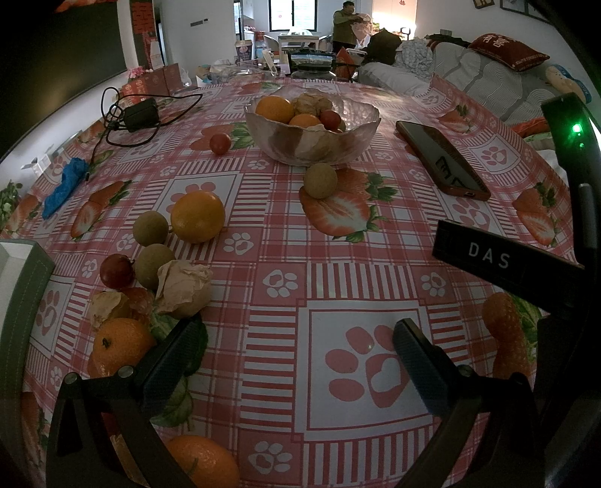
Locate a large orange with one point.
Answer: (x=198, y=216)
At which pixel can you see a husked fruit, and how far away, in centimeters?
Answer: (x=184, y=289), 10.0 centimeters
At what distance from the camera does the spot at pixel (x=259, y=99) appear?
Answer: 18.5 centimeters from the camera.
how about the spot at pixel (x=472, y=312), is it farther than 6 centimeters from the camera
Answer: Yes
